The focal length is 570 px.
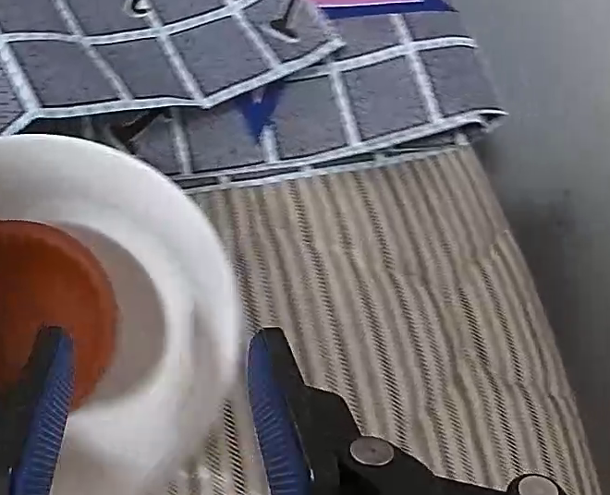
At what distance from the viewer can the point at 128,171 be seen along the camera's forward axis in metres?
0.17

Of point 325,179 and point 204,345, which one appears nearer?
point 204,345

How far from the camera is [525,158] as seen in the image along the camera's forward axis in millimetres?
420

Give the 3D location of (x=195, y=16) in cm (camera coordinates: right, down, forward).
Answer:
(-4.7, -10.7, 24.4)

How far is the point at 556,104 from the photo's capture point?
1.234 ft

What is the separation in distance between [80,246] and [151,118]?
0.09 metres

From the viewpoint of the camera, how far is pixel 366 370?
0.22 metres

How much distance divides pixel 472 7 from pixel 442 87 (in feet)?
0.78

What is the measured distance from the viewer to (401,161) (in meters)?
0.27

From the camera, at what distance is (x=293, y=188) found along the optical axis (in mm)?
251

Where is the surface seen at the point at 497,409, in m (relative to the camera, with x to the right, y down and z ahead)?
(0.083, 0.067, 0.222)

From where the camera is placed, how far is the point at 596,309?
366 millimetres

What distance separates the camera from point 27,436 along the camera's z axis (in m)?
0.07

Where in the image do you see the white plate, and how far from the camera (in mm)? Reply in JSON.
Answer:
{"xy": [167, 254], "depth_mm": 167}

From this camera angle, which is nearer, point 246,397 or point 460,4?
point 246,397

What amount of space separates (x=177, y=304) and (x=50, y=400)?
0.08m

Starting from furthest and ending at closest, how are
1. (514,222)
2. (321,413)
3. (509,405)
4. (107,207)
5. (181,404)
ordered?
(514,222)
(509,405)
(107,207)
(181,404)
(321,413)

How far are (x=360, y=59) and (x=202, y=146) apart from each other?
8.7 centimetres
